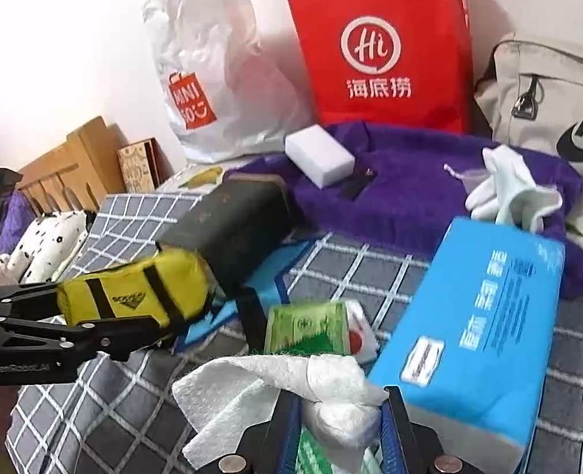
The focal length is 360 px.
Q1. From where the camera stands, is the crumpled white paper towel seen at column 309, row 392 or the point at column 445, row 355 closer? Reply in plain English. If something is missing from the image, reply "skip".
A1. It's the crumpled white paper towel seen at column 309, row 392.

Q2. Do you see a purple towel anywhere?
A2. yes

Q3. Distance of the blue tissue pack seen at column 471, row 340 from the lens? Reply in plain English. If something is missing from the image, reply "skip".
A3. The camera is 156 mm from the blue tissue pack seen at column 471, row 340.

